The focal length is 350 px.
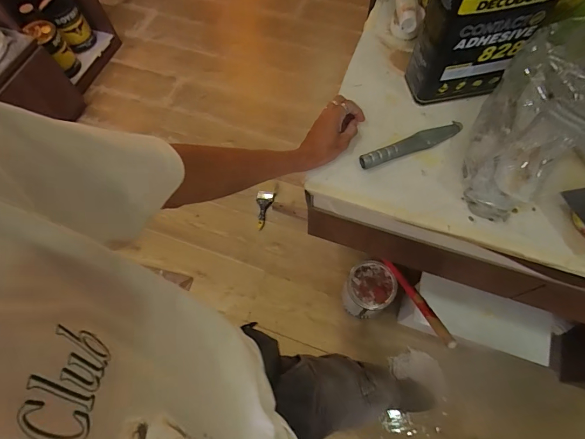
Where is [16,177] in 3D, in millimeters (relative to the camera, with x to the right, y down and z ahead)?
(-156, -24, 198)

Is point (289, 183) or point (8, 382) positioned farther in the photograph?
point (289, 183)

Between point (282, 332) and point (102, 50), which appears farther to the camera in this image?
point (102, 50)

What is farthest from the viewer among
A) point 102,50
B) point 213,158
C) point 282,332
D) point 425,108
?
point 102,50

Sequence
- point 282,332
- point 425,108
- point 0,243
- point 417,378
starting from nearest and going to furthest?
1. point 0,243
2. point 425,108
3. point 417,378
4. point 282,332

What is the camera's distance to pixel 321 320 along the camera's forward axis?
1305mm

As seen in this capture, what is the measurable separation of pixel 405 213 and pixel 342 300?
2.618 ft

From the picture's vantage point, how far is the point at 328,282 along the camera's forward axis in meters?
1.33

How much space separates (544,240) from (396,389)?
33.48 inches

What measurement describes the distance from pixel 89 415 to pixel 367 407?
1.20m

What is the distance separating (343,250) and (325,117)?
839 mm

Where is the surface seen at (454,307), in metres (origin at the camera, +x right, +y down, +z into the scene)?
(0.452, 0.247, 0.978)

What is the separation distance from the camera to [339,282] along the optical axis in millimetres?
1319

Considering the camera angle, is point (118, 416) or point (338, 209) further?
point (338, 209)

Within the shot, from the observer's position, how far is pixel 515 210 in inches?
22.54

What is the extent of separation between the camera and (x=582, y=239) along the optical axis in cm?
54.9

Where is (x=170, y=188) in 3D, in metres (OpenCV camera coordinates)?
(-0.117, -0.030, 0.335)

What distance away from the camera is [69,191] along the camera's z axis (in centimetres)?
23.1

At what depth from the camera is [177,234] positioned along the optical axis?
1.42 m

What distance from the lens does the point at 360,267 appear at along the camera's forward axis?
1.17 meters

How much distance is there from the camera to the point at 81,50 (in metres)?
1.86

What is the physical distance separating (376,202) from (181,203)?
12.57 inches

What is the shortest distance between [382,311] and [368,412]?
34.5cm
